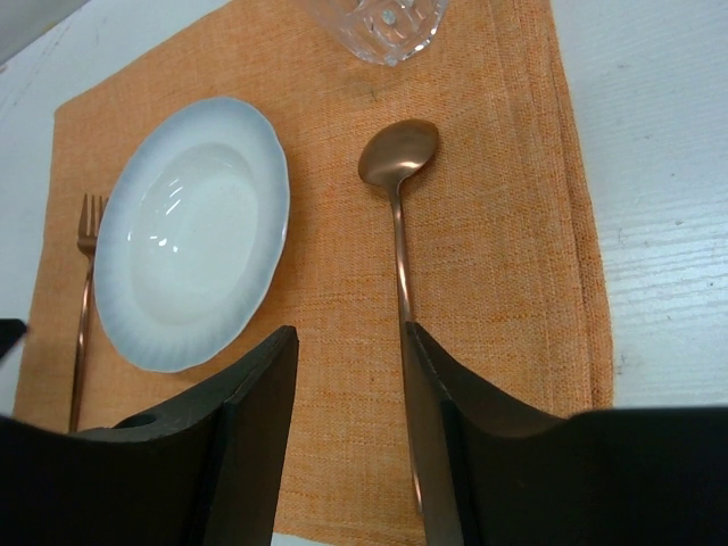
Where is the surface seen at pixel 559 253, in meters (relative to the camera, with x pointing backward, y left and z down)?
(-0.202, -0.087, -0.010)

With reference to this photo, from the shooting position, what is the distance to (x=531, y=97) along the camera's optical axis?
221mm

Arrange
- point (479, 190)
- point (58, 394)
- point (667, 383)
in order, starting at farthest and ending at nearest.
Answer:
1. point (58, 394)
2. point (479, 190)
3. point (667, 383)

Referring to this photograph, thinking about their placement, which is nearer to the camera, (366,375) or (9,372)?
(366,375)

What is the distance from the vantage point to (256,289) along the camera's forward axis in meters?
0.249

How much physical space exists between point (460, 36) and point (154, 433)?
0.255m

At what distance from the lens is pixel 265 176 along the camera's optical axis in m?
0.266

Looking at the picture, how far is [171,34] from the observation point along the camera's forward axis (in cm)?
41.2

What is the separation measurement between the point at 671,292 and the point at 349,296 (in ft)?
0.506

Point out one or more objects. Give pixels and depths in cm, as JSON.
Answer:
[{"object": "round white fluted ceramic plate", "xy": [193, 228], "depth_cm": 32.3}, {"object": "orange woven cloth placemat", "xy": [490, 263], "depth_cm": 21.9}, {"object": "glossy matching spoon", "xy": [399, 155], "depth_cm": 24.0}]

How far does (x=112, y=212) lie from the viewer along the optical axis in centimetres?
33.5

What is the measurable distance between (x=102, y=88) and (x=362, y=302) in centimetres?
36.1

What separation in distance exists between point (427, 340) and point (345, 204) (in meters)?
0.161

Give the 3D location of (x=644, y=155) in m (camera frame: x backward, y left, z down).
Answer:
(-0.203, -0.127, -0.055)

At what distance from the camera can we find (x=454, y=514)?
2.56 inches

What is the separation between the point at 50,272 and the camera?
408 mm

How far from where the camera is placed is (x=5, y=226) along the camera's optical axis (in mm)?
504

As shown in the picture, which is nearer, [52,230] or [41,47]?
[52,230]
